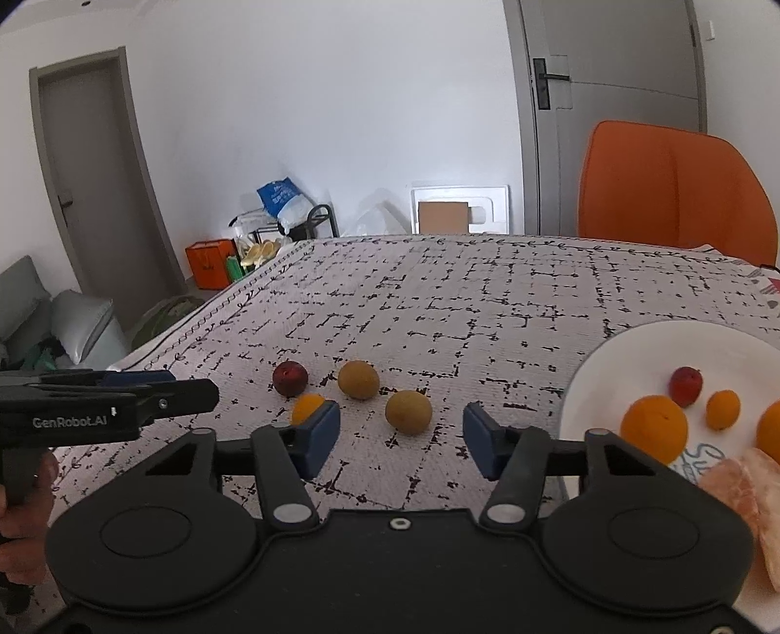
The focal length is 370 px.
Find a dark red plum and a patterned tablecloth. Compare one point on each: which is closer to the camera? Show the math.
Dark red plum: at (290, 379), depth ~ 24.5 cm
Patterned tablecloth: at (439, 303), depth ~ 32.7 cm
Depths: 24.5 < 32.7
Answer: dark red plum
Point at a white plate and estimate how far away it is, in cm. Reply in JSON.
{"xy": [634, 356], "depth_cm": 19.0}
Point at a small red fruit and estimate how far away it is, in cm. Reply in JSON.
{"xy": [686, 386], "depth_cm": 16.8}
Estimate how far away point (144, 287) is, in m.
2.194
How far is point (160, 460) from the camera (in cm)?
6.7
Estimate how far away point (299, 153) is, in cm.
177.9
